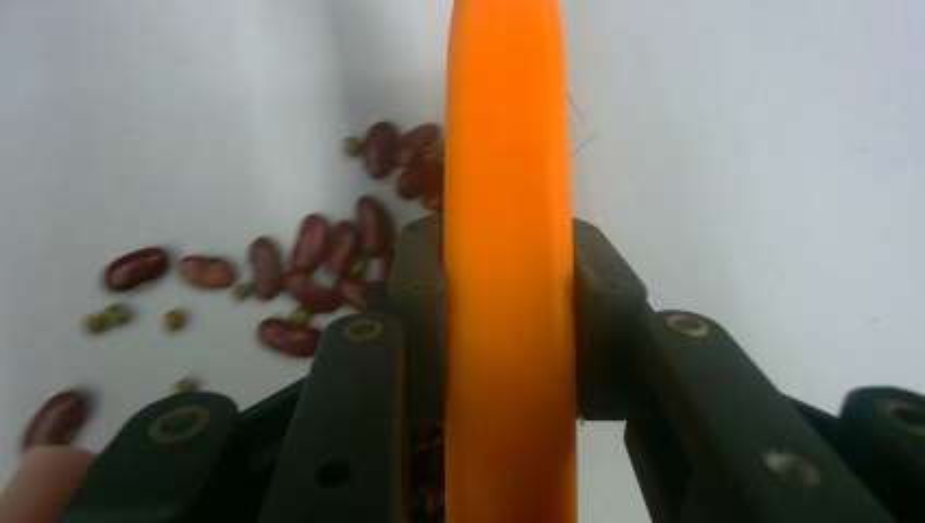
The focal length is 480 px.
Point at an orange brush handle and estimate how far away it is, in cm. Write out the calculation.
Position in the image: (507, 219)
Endpoints: (446, 262), (572, 260)
Size in pixels = √((572 − 446)² + (262 − 260)²) = 126 px
Physical size ≈ 1.8 cm
Distance = focal length × physical size / size in pixels = 480 × 1.8 / 126 = 6.9 cm
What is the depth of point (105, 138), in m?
0.12
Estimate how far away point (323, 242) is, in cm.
12.7
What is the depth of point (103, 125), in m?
0.12
